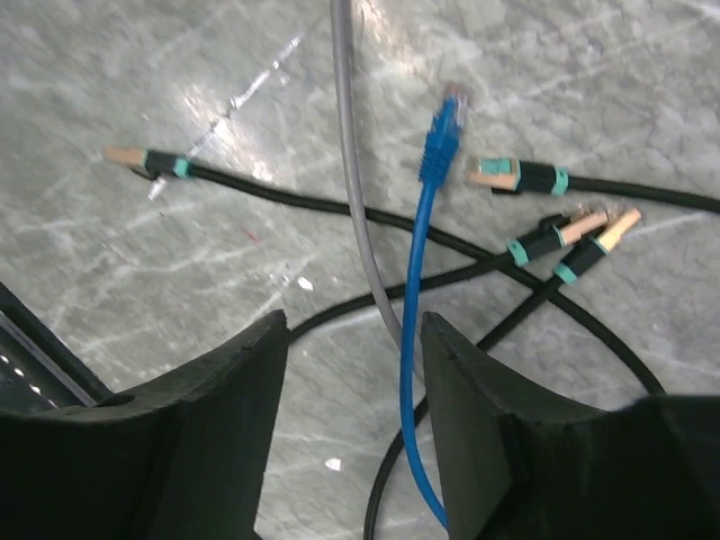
Say whether the spot at (x=507, y=156) is located less than 440 mm from the camera that shot this. Return JSON. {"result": true}
Need to know if the spot at (x=689, y=203) is further from the camera than the spot at (x=213, y=359). Return JSON. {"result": true}
From where this photo was taken, how far away is the spot at (x=205, y=392) in mm? Return JSON. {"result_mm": 79}
Please determine how far apart the spot at (x=462, y=125) and the spot at (x=432, y=367) are. Report lengths in mm. Return JSON. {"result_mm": 127}
Roughly how much farther back than the spot at (x=432, y=367) is the spot at (x=542, y=26) in mm? Return JSON. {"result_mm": 73}
Camera distance of the spot at (x=462, y=125) in mm? Return JSON. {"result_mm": 199}
Measure the straight-line distance from the spot at (x=205, y=392) to the spot at (x=689, y=203). Report lengths in mm. Return JSON. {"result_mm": 209}
